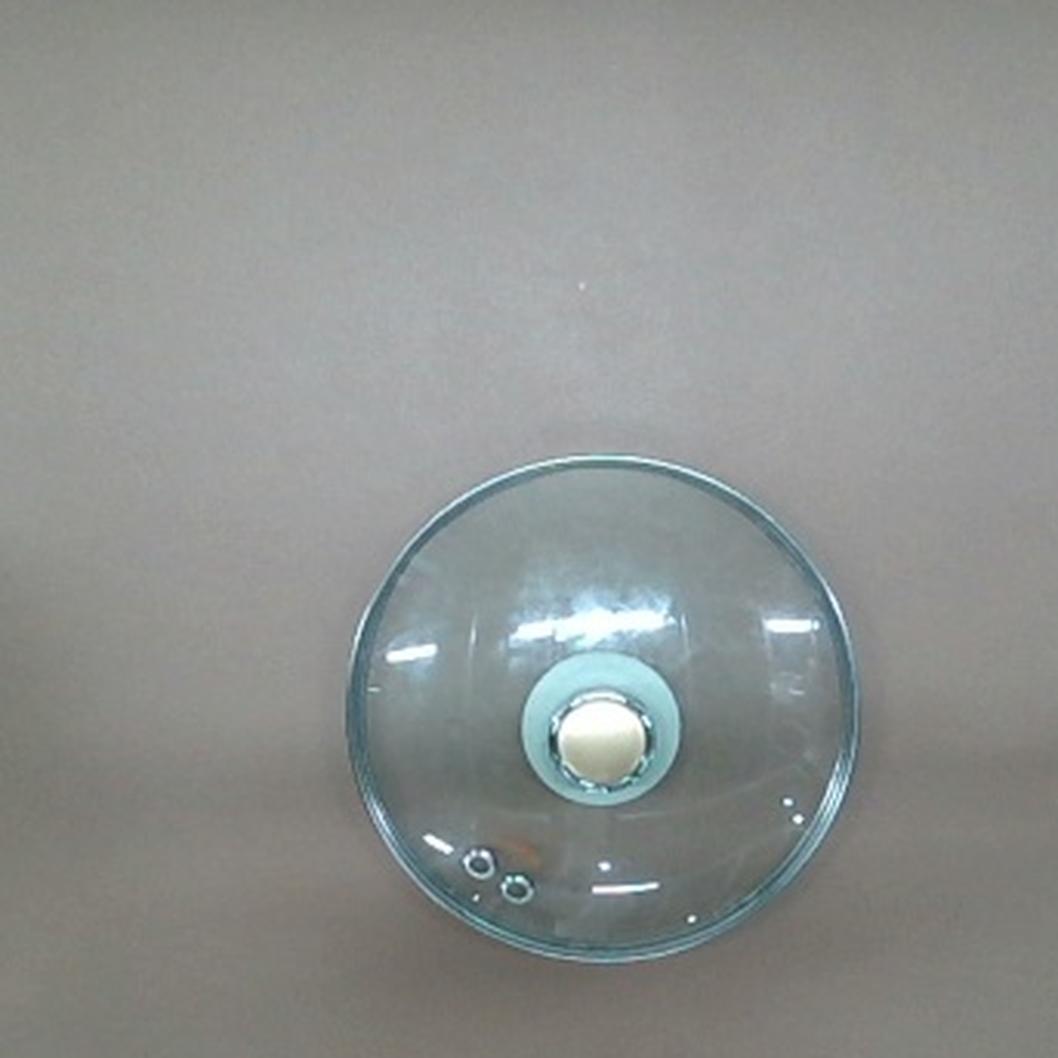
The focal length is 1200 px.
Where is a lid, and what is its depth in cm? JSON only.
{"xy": [599, 710], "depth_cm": 54.7}
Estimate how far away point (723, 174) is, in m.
0.529
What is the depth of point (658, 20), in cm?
51.9
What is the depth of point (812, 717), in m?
0.566
